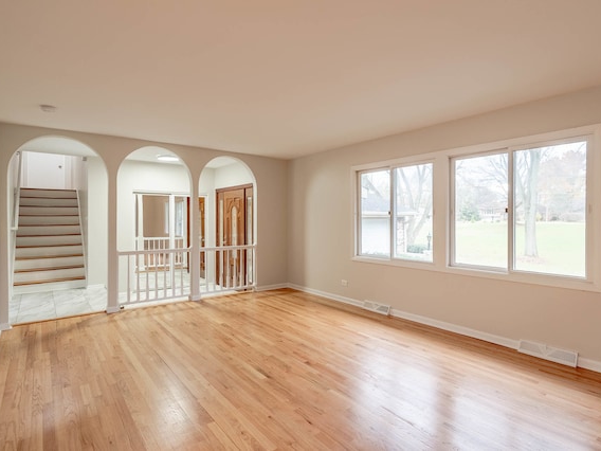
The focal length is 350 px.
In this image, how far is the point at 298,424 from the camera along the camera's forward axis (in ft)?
7.28

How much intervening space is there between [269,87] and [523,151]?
2.62m

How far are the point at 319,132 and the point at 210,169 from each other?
408cm

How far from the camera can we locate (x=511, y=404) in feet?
7.92

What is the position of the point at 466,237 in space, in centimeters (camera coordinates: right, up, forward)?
(194, -14, 404)

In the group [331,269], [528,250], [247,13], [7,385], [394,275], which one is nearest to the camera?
[247,13]

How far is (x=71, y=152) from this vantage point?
6.42 meters

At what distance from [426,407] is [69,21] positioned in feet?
11.0

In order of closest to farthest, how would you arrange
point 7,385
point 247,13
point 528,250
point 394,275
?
point 247,13
point 7,385
point 528,250
point 394,275

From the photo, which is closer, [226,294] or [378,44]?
[378,44]

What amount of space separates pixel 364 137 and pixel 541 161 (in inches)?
86.4

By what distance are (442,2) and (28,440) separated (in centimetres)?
342

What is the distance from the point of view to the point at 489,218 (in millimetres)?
3803

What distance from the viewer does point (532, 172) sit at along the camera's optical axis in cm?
345

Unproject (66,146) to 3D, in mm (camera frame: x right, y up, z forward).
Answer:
(-3857, 1300, 5884)

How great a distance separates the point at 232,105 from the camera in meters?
3.58

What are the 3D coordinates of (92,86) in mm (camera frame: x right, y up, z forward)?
(-1808, 1212, 3103)

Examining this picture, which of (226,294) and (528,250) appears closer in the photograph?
(528,250)

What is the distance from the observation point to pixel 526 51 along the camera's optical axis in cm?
238

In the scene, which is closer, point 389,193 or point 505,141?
point 505,141

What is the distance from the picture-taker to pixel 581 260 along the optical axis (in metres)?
3.12

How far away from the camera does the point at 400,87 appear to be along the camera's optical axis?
3064 mm

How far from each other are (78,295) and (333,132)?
16.6 ft
